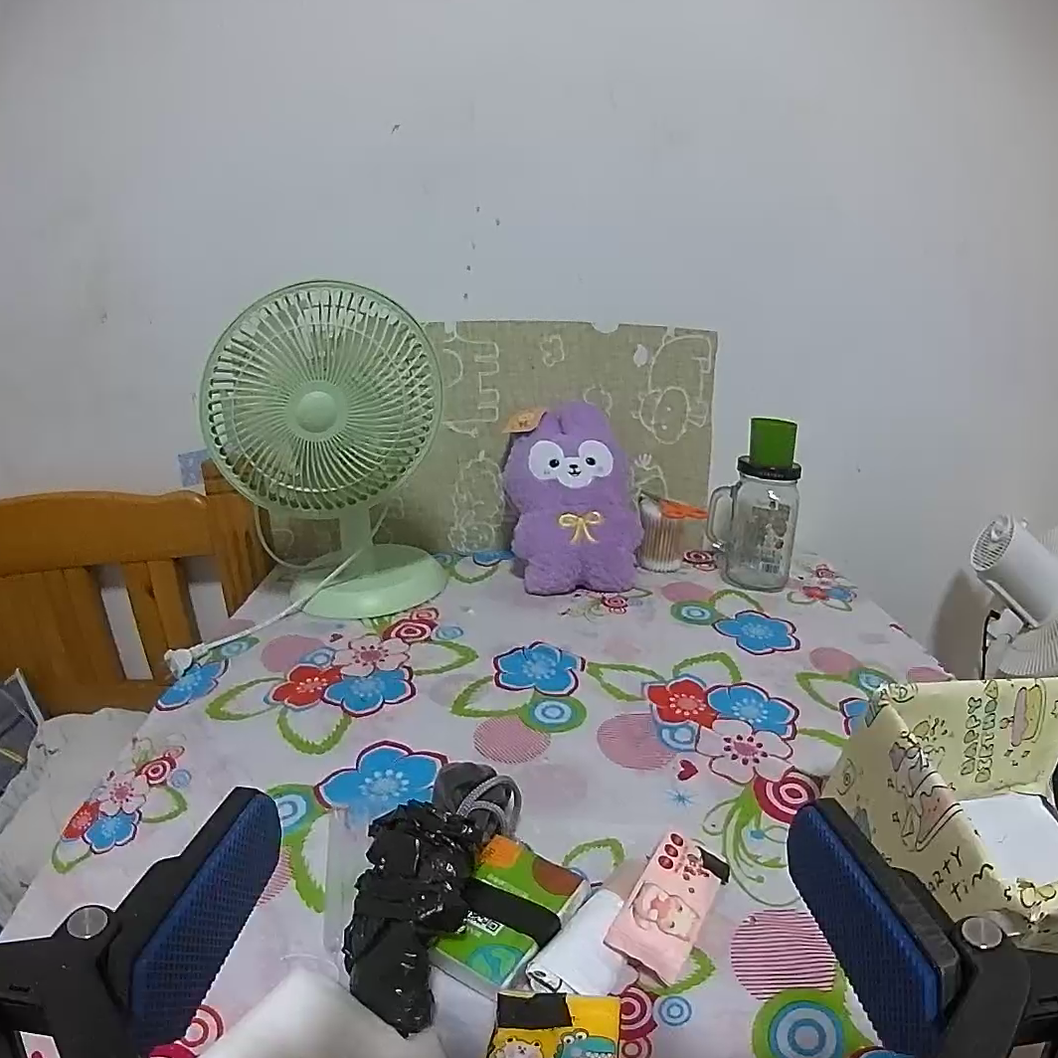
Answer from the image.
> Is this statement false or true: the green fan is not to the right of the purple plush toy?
true
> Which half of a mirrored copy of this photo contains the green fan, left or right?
right
